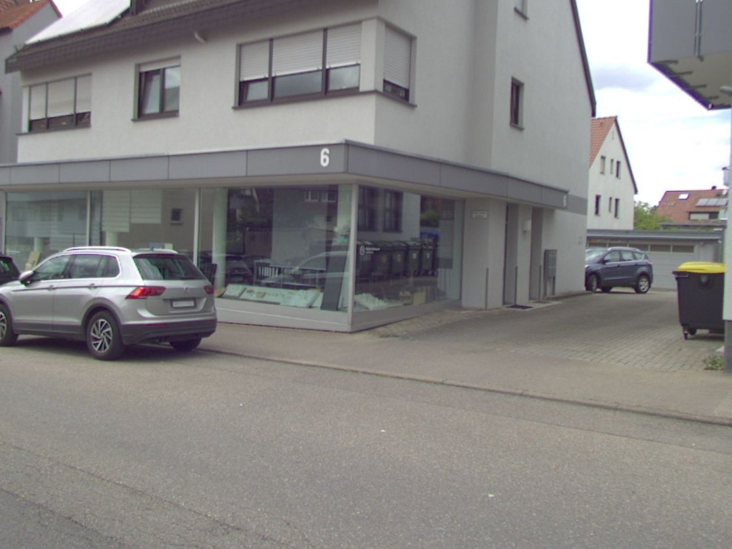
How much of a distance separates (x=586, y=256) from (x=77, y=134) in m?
16.8

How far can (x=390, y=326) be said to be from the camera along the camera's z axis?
13.5 meters

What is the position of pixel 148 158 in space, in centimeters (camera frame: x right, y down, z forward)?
(-470, -244, 1388)

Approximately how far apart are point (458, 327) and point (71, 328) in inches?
294

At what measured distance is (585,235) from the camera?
76.6ft

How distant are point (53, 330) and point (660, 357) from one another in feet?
30.1

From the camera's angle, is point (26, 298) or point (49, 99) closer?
point (26, 298)

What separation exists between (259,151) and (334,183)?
1.52 m

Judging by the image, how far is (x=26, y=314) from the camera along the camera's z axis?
399 inches

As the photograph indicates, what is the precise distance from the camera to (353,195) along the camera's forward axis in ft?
42.8

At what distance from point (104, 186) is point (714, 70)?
13.2 m

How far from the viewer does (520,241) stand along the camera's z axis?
1792cm

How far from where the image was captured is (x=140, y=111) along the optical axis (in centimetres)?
1626

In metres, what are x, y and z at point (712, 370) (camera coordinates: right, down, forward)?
(4.34, 1.17, 8.91)

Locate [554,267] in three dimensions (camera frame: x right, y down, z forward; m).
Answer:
(5.50, -0.22, 20.16)

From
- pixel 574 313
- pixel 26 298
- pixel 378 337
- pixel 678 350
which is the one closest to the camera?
pixel 26 298

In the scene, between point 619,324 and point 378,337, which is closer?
point 378,337

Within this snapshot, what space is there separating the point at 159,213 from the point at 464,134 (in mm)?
7607

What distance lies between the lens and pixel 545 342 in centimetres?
1178

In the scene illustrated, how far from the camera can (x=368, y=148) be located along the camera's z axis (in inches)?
462

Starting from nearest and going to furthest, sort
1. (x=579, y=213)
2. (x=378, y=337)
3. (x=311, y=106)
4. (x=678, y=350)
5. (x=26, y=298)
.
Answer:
(x=26, y=298) → (x=678, y=350) → (x=378, y=337) → (x=311, y=106) → (x=579, y=213)

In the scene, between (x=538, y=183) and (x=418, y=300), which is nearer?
(x=418, y=300)

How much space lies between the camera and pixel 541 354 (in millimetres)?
10344
